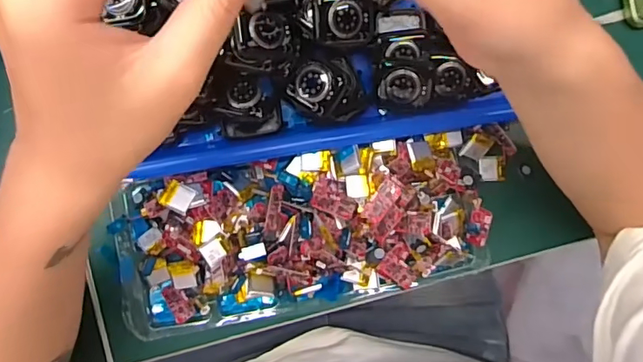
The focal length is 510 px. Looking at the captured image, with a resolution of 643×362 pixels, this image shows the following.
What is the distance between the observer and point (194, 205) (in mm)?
346

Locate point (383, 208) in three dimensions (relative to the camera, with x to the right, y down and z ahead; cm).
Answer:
(4.2, 1.8, 34.5)

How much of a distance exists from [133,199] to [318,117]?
0.469ft

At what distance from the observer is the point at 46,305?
0.830 ft

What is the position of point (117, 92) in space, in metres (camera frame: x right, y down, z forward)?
(-0.068, -0.030, 0.171)

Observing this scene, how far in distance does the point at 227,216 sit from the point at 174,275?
6.0 centimetres

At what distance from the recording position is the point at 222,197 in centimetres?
35.2

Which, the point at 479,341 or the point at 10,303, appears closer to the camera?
the point at 10,303

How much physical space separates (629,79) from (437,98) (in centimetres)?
14.7

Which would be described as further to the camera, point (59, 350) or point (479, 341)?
point (479, 341)

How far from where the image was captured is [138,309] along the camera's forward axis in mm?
359

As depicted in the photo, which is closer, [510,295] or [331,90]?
[331,90]

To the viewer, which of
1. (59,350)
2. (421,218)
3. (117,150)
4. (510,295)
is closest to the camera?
(117,150)

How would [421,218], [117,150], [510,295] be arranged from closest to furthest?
[117,150]
[421,218]
[510,295]

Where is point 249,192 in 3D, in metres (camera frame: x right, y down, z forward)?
(-0.051, 0.008, 0.363)

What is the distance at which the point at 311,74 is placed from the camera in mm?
342

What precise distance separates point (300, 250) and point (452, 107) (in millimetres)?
151

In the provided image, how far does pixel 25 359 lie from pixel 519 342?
2.215 feet

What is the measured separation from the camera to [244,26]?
328 millimetres

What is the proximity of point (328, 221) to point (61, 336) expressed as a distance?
17.7cm

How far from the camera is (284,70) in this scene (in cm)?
35.4

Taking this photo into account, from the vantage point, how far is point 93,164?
186 mm

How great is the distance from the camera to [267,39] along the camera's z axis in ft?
1.091
